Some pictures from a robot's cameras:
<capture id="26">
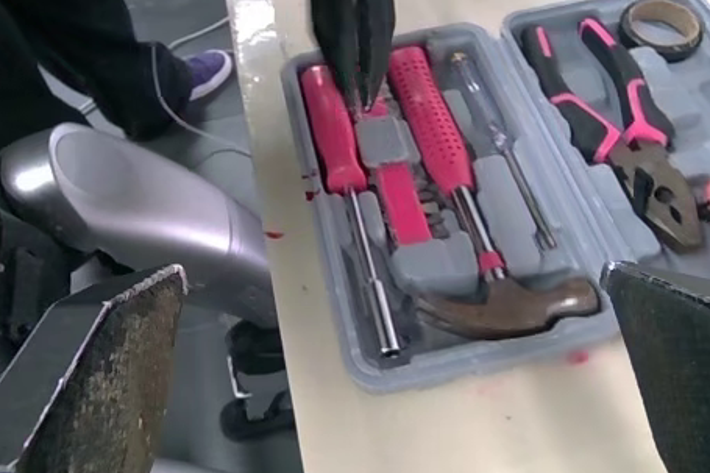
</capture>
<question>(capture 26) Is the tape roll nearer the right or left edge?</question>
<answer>right</answer>
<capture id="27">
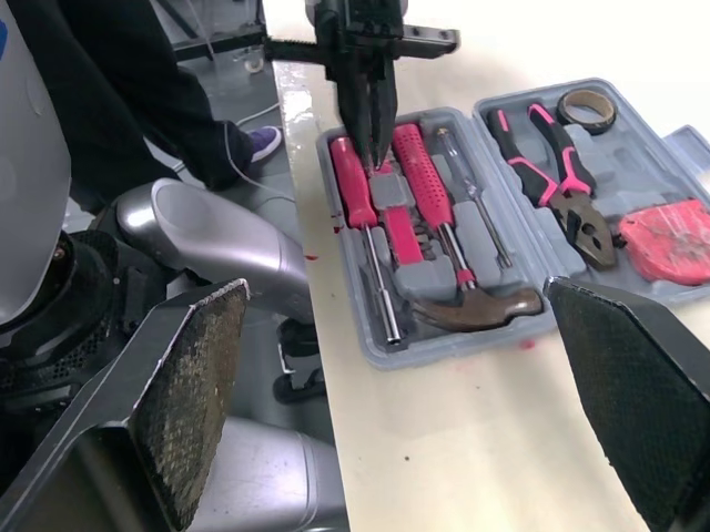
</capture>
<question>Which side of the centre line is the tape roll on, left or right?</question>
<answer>right</answer>
